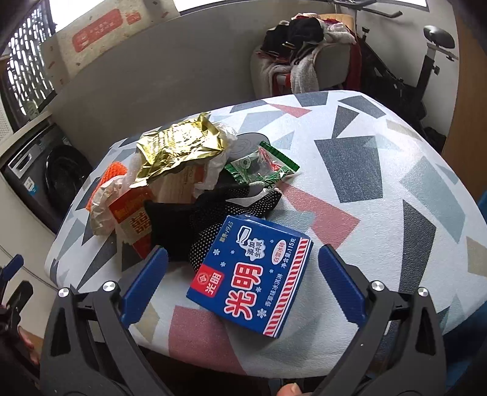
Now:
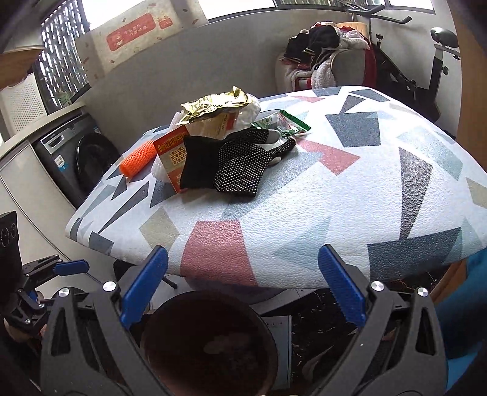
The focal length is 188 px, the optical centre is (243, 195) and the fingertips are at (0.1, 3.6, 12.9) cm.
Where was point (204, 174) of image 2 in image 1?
[175, 246]
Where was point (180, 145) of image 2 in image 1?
[140, 209]
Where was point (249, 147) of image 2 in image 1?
[226, 209]
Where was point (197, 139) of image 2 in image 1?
[159, 206]
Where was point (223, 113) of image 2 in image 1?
[188, 166]
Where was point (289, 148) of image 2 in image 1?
[275, 204]
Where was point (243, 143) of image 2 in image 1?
[218, 206]
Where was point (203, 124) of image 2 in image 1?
[164, 179]
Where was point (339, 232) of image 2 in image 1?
[329, 333]
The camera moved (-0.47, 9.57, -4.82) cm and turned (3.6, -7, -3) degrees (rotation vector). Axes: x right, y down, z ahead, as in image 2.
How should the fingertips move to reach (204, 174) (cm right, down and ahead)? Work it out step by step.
Match in image 1: (175, 246)
Lens distortion: small
Without the rotation = (175, 246) rotated by (-3.6, 7, 3) degrees = (196, 254)
Shift in y = 254 − 174 = 80 px
Pixels from centre = 254 − 195 = 59 px
Depth = (focal length × move down − pixels from centre × move ahead) ÷ shift = (188 × 9.57 − 59 × (-4.82)) ÷ 80 = (1799.16 − (-284.38)) ÷ 80 = 2083.54 ÷ 80 = 26.0 cm
Right of the camera = (x − centre x) × depth ÷ focal length = (204 − 243) × 26.0 ÷ 188 = -5.4 cm
Down from the camera = (y − centre y) × depth ÷ focal length = (174 − 195) × 26.0 ÷ 188 = -2.9 cm
From the fingertips = (right, down, depth) − fingertips = (-5.4, -2.9, 26.0) − (0.1, 3.6, 12.9) = (-5.5, -6.5, 13.1) cm
Between the fingers? no
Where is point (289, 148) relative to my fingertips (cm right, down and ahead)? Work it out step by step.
Match in image 1: (275, 204)
Lens distortion: small
Without the rotation = (275, 204) rotated by (-3.6, 7, 3) degrees = (299, 219)
Shift in y = 219 − 148 = 71 px
Pixels from centre = 219 − 195 = 24 px
Depth = (focal length × move down − pixels from centre × move ahead) ÷ shift = (188 × 9.57 − 24 × (-4.82)) ÷ 71 = (1799.16 − (-115.68)) ÷ 71 = 1914.84 ÷ 71 = 27.0 cm
Right of the camera ≈ 6.9 cm
Down from the camera ≈ -7.1 cm
From the fingertips = (right, down, depth) − fingertips = (6.9, -7.1, 27.0) − (0.1, 3.6, 12.9) = (6.8, -10.7, 14.1) cm
Between the fingers? no
